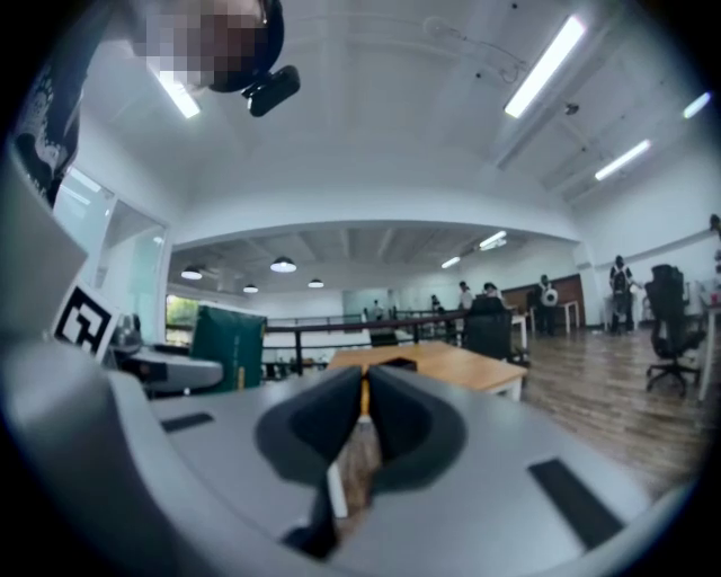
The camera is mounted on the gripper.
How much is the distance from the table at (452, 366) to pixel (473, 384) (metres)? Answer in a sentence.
Measured point to point, the table at (452, 366) and pixel (473, 384) are 0.3 m apart.
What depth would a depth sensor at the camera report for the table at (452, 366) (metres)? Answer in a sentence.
Measured from the camera, the table at (452, 366) is 0.8 m away.
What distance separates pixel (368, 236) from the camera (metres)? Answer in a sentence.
The distance between the lens and pixel (368, 236) is 5.5 m.
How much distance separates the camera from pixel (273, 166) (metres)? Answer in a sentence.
Relative to the camera, pixel (273, 166) sits at a depth of 2.0 m.
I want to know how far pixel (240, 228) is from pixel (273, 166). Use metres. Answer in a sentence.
The Euclidean distance from pixel (240, 228) to pixel (273, 166) measures 1.0 m.
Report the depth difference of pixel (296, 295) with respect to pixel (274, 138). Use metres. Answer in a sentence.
The depth gap between pixel (274, 138) and the farther pixel (296, 295) is 4.6 m.
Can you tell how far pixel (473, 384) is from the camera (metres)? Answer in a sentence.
The range from the camera to pixel (473, 384) is 0.6 m.
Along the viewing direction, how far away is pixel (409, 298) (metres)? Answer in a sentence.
Pixel (409, 298) has a depth from the camera of 6.8 m.
